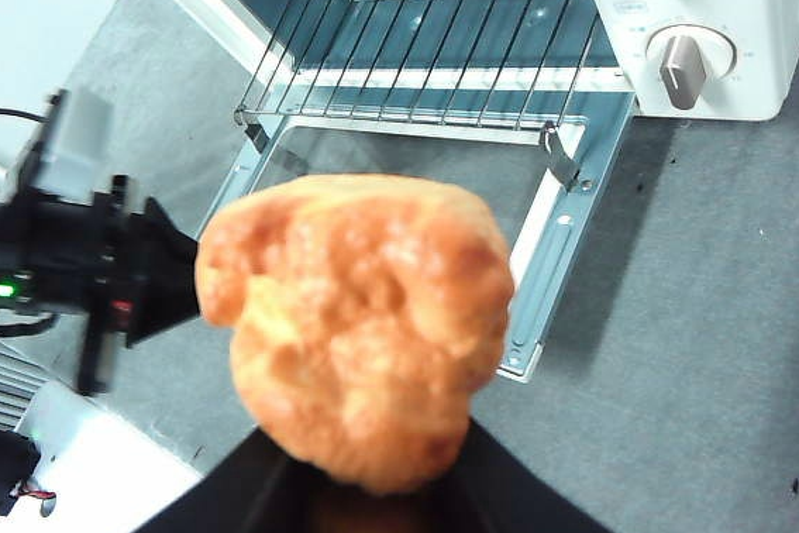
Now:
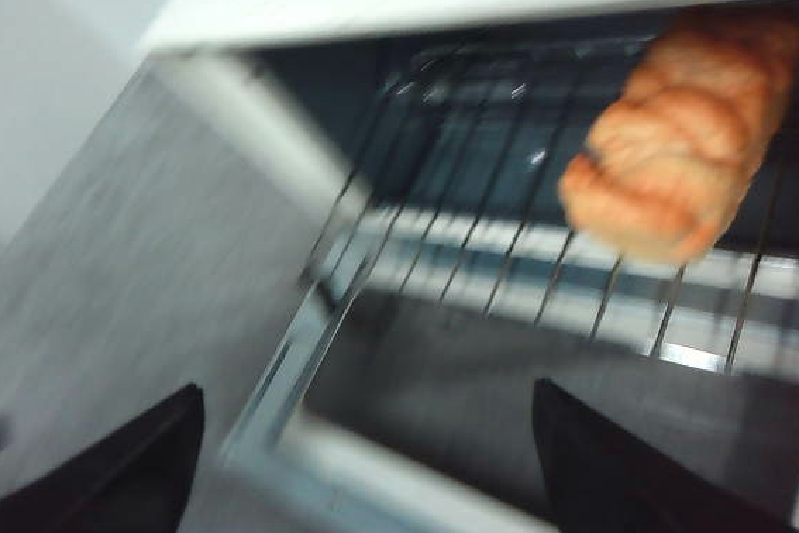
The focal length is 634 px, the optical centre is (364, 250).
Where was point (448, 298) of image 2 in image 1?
[358, 135]
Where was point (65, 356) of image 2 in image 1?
hidden
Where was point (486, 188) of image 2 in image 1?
[380, 45]
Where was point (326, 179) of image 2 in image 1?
[257, 42]
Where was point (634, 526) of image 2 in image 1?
on the gripper
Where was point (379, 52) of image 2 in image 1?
out of view
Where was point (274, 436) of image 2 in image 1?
hidden
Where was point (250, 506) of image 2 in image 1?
hidden
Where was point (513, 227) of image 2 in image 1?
[390, 69]
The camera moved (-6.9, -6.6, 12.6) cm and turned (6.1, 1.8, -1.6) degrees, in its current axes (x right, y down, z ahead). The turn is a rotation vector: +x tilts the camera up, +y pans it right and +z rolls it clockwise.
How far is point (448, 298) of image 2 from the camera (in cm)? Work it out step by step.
Same point in image 1: (358, 135)
Lens distortion: small
Corrected for the turn = (358, 135) rotated by (-6.1, -1.8, 1.6) degrees = (341, 203)
Disparity in x = 341 - 448 = -107 px
Pixels from centre = 341 - 364 = -23 px
Depth = (focal length * move right - pixels from centre * move ahead) / disparity = (634 * (-6.9) - (-23) * 12.6) / (-107) = (-4374.6 - (-289.8)) / (-107) = -4084.8 / (-107) = 38.2 cm
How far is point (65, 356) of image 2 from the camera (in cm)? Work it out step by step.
Same point in image 1: hidden, so can't triangulate
Depth ~ 54.9 cm
